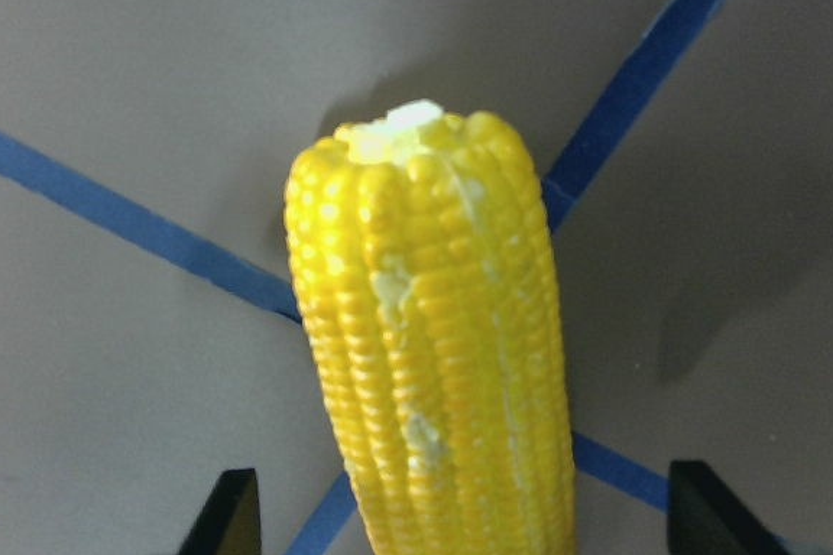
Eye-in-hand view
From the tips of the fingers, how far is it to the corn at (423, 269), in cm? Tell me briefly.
The straight-line distance between the gripper tips and the corn at (423, 269) is 7.1 centimeters.

